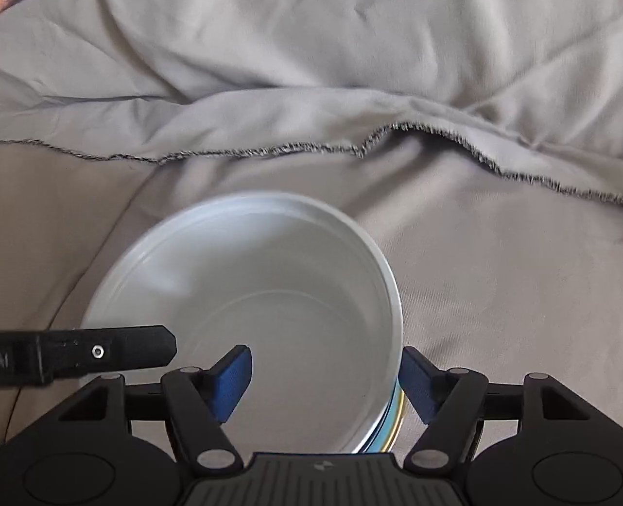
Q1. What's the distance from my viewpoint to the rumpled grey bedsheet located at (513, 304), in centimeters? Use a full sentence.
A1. The z-distance from the camera to the rumpled grey bedsheet located at (513, 304) is 26.7 centimeters.

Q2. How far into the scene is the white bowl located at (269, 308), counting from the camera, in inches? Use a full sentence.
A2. From the lens, the white bowl located at (269, 308) is about 6.6 inches away.

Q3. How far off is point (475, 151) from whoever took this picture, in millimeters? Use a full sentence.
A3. The range from the camera to point (475, 151) is 350 millimeters.

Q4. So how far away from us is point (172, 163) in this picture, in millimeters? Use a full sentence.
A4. In camera coordinates, point (172, 163) has a depth of 421 millimeters.

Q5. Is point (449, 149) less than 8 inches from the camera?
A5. no

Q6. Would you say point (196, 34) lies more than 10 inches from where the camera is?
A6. yes

